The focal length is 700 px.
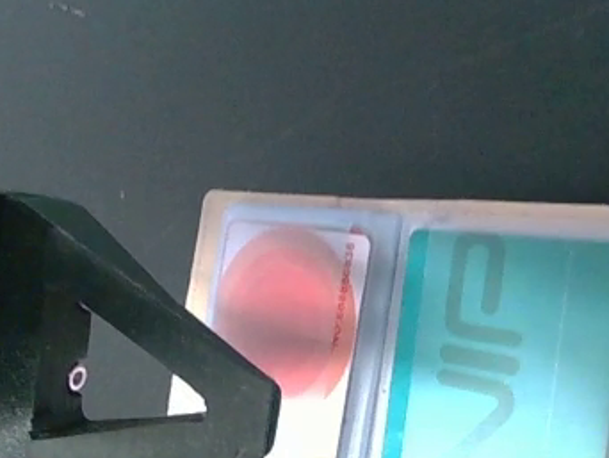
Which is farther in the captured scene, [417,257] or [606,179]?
[417,257]

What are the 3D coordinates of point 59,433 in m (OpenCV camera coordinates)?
(-0.055, 0.046, 0.156)

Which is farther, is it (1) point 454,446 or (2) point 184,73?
(2) point 184,73

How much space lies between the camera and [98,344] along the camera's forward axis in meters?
0.279

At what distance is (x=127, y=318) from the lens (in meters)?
0.146

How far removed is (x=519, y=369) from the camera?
0.484ft

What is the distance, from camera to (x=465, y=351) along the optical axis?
157 millimetres

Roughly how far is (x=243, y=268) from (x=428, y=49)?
8.3 centimetres

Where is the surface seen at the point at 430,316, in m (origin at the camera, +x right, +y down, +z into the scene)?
(0.030, 0.021, 0.164)

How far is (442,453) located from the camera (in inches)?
6.18

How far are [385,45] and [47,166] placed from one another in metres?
0.197

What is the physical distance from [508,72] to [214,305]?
11.1 centimetres

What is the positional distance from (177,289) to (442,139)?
114 mm

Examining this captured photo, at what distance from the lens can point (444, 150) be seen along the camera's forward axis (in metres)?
0.180

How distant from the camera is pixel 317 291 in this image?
190 millimetres

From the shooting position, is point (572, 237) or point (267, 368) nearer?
point (572, 237)

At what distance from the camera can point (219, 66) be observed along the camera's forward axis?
25.3 centimetres

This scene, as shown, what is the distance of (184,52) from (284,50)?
0.056m

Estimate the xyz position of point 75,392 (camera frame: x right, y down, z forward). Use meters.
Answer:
(-0.054, 0.039, 0.167)

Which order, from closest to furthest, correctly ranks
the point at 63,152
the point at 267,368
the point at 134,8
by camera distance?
the point at 267,368, the point at 134,8, the point at 63,152

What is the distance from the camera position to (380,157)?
0.194 metres

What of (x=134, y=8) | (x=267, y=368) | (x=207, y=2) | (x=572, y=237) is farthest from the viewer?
(x=134, y=8)

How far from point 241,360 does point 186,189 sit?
0.416ft
